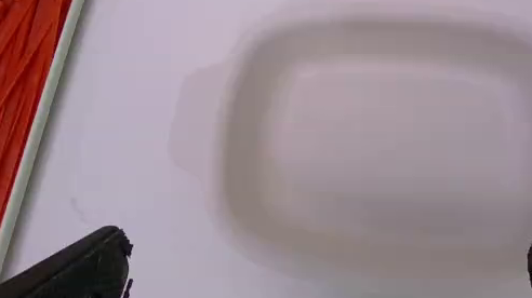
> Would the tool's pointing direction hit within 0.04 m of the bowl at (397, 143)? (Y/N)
N
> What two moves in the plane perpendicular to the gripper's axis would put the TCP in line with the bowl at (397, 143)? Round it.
right by 0.04 m; down by 0.06 m
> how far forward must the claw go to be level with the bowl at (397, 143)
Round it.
0.15 m
